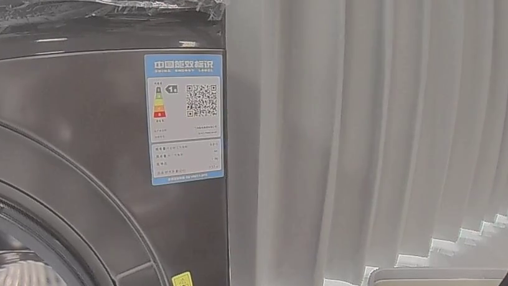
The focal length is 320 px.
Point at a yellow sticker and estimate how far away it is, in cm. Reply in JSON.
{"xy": [183, 283], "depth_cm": 31.6}
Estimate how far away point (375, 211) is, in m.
0.982
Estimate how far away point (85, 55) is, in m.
0.221
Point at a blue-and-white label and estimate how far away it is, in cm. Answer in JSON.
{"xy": [183, 80], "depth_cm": 25.6}
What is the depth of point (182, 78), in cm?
25.6
